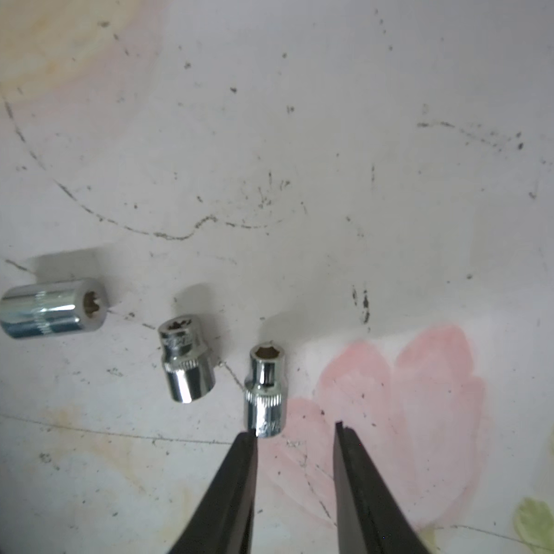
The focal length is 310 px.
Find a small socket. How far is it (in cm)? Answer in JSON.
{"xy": [190, 377], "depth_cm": 10.9}
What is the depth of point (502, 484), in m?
0.145
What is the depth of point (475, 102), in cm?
10.6
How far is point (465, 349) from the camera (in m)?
0.128
